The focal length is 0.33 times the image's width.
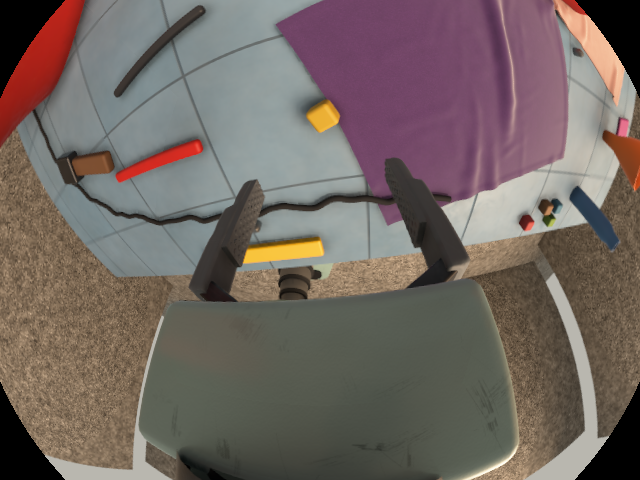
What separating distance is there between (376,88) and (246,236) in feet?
0.864

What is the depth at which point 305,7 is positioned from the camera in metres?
0.147

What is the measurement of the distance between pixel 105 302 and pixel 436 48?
2458 millimetres

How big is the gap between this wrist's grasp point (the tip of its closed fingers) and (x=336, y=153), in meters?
0.204

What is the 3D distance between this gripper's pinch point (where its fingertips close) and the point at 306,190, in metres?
0.236

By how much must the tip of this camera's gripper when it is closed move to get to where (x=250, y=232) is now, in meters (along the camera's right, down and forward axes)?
(-0.039, 0.035, -0.017)

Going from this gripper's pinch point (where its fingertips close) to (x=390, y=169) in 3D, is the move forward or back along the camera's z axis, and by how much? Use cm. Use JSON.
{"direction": "back", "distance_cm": 2.0}

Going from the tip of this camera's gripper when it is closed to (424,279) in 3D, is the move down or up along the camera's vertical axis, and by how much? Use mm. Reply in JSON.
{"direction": "down", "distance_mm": 52}

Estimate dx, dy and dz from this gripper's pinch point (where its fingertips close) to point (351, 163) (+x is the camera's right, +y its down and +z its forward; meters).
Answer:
(0.049, -0.083, 0.191)

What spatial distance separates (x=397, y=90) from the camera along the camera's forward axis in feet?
0.742

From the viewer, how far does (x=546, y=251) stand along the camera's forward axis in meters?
1.335

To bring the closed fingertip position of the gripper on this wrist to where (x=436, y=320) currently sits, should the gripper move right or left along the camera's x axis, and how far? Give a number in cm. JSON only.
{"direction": "right", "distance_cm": 2.2}

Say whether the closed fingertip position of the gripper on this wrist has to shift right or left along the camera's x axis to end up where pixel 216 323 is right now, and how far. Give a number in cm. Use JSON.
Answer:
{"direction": "left", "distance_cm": 2.5}

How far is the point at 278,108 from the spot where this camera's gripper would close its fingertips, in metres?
0.203

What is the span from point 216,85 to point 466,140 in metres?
0.400

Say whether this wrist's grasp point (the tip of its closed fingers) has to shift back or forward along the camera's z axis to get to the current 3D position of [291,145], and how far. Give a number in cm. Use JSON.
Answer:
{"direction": "forward", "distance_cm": 17.0}

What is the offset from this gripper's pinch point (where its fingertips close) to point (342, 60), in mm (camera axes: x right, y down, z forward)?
(28, -192, 73)

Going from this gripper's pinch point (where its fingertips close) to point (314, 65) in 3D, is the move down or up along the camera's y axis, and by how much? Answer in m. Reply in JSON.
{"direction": "up", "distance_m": 0.186}

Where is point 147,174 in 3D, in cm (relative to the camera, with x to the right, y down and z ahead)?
(-35.4, -13.5, 31.6)

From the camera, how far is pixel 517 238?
1428mm
